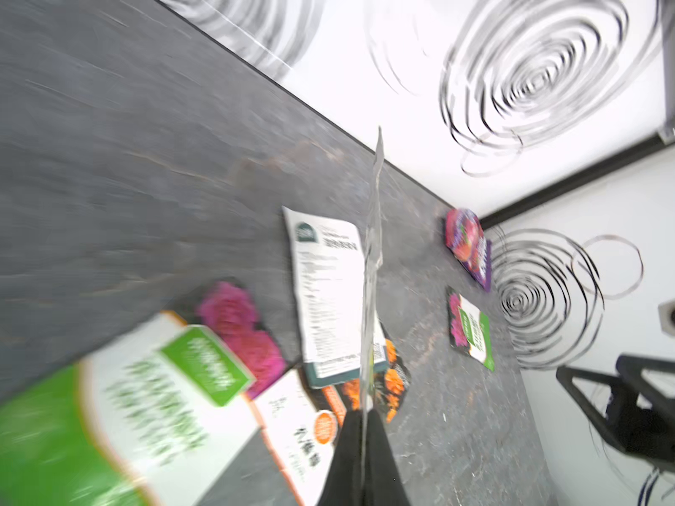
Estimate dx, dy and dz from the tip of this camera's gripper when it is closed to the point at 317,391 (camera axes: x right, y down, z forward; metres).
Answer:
(-0.025, 0.064, 0.159)

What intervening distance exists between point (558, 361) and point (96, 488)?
749 millimetres

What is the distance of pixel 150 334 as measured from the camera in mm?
194

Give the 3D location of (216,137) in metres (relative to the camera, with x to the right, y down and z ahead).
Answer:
(-0.115, -0.104, 0.283)

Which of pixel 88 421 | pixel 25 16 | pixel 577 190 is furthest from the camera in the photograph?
pixel 577 190

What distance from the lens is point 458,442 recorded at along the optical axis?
36.0 cm

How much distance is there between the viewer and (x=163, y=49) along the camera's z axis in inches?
11.01

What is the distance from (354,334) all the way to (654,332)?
60.0cm

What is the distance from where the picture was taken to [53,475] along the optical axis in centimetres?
14.9

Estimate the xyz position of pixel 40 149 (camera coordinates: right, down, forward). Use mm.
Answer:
(-186, -61, 195)

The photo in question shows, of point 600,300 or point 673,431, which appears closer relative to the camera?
point 673,431

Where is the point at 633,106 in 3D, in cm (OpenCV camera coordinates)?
(53.5, -24.9, 47.1)

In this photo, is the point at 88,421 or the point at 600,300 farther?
the point at 600,300

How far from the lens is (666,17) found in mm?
356

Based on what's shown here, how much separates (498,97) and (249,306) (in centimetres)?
49.3

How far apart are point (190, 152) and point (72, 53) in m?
0.09

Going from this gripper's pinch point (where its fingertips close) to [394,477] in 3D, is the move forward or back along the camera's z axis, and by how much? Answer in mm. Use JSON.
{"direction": "back", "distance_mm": 32}

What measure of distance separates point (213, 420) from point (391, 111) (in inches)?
17.92

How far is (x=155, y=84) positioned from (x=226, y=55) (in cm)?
10.4

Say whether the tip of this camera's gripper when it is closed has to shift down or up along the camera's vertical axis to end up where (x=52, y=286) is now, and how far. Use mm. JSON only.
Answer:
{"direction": "up", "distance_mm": 33}

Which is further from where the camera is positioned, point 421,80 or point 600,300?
point 600,300

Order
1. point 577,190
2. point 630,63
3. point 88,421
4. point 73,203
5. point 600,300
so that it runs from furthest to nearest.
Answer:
point 577,190, point 600,300, point 630,63, point 73,203, point 88,421

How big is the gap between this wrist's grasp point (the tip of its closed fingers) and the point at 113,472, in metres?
0.16

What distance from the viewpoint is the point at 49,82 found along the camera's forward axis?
8.32 inches

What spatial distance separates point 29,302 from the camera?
167 millimetres

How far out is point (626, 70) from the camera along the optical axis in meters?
0.42

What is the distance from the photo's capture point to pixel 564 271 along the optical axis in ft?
1.99
